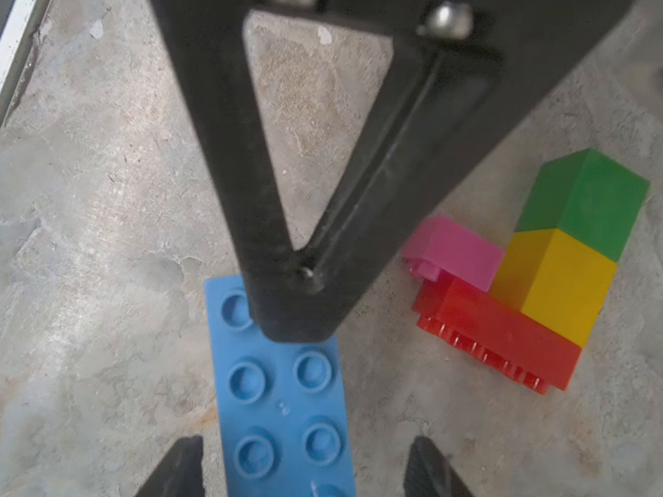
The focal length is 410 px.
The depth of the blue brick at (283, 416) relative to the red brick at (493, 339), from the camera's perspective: closer.
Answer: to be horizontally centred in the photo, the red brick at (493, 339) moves left.
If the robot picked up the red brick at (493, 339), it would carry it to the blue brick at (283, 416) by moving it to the left in the frame.
